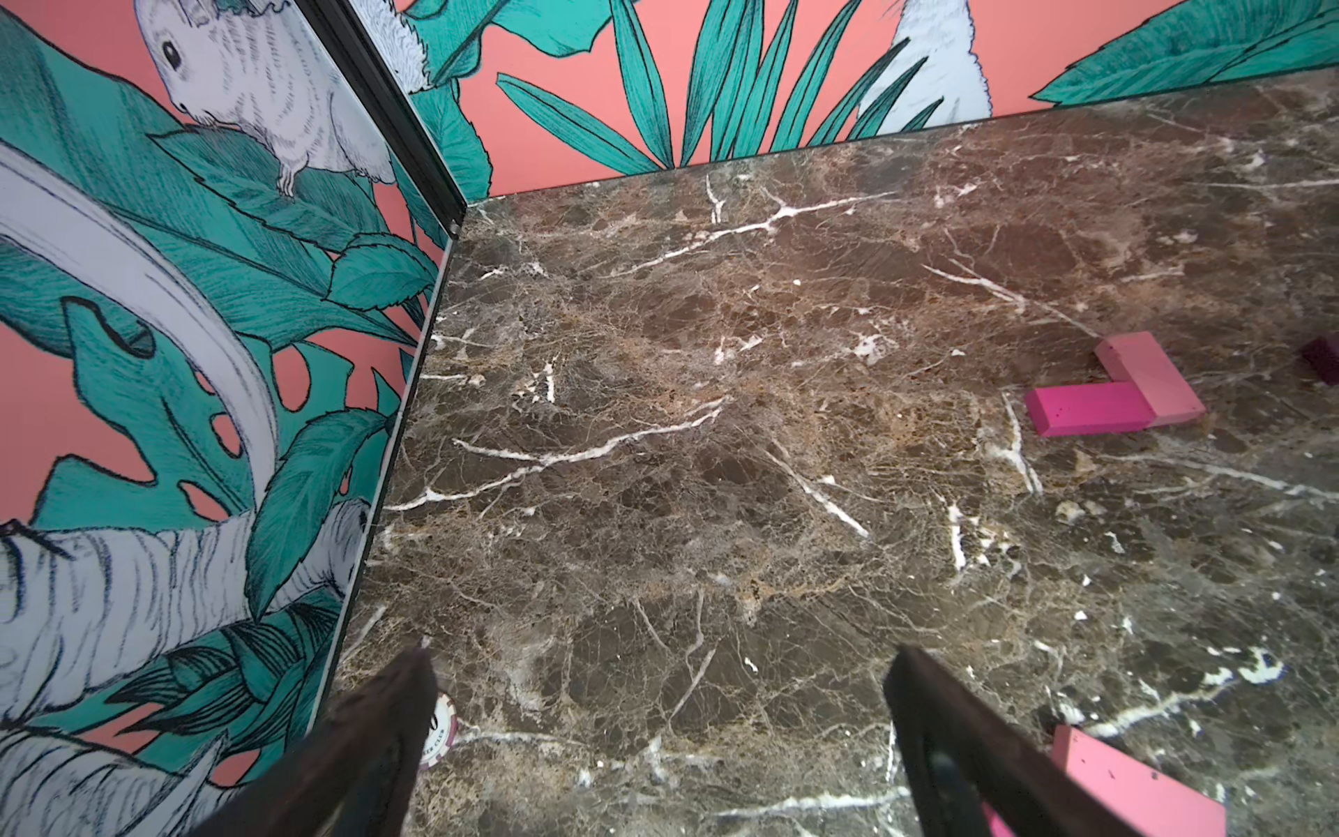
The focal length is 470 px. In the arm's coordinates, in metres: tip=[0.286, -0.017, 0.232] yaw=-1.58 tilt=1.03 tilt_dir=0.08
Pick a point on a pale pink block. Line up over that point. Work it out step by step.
Pale pink block: pixel (1132, 356)
Where the gripper would land: (715, 700)
Error right in the picture ≈ 0.299 m
Error up in the picture ≈ 0.188 m
Picture right, in the arm's axes = (cos(yaw), sin(yaw)) = (cos(-1.58), sin(-1.58)) = (-0.009, -1.000)
Picture up, in the arm's axes = (-sin(yaw), cos(yaw)) = (1.000, -0.009)
Move = error right × picture right + error up × picture up = 0.299 × (-0.009, -1.000) + 0.188 × (1.000, -0.009) = (0.185, -0.301) m
Target = tip + move = (0.286, -0.017) + (0.185, -0.301) = (0.471, -0.318) m
Length of the move = √(0.185² + (-0.301)²) = 0.353 m
Lined up before the move (within 0.02 m)? 0.353 ≥ 0.02, so no
